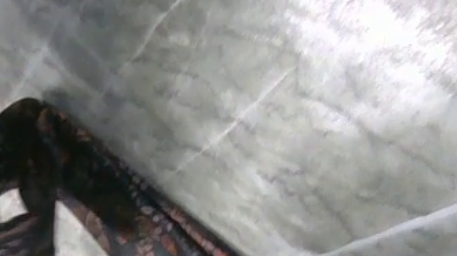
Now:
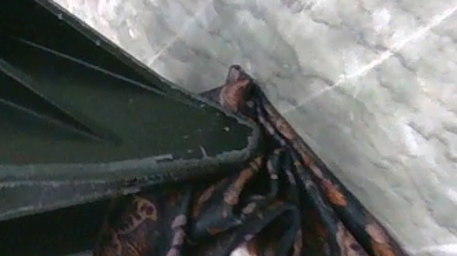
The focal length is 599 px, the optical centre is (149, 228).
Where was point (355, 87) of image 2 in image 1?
[217, 150]
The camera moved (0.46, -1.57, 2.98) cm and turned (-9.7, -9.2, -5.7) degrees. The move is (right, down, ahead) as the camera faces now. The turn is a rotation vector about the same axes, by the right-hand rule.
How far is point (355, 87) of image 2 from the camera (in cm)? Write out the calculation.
Same point in image 1: (217, 150)
Lens distortion: small
Corrected for the turn = (217, 150) rotated by (9.7, 9.2, 5.7) degrees = (335, 52)
Disparity in y = 52 - 87 = -35 px
Pixels from centre = 52 - 228 = -176 px
Depth = (focal length * move down - pixels from centre * move ahead) / disparity = (599 * (-1.57) - (-176) * 2.98) / (-35) = (-940.43 - (-524.48)) / (-35) = -415.95 / (-35) = 11.9 cm
